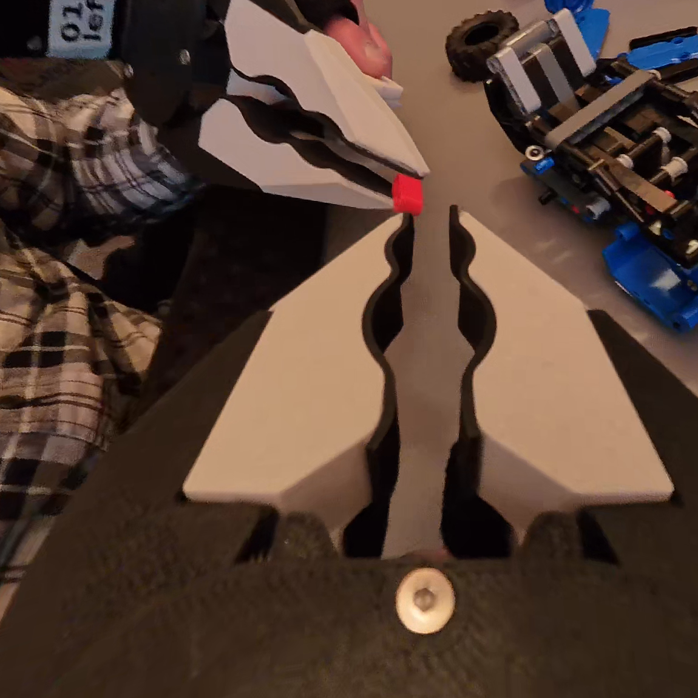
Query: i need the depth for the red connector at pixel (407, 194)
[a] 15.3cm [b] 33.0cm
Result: a
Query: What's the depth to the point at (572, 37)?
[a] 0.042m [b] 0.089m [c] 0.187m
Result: c
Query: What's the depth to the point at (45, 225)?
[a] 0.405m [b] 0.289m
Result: a
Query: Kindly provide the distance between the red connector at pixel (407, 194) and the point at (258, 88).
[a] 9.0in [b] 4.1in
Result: b
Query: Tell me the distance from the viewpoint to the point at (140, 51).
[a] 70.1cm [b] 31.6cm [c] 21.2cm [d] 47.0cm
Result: c
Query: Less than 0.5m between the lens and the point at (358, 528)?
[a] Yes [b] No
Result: a
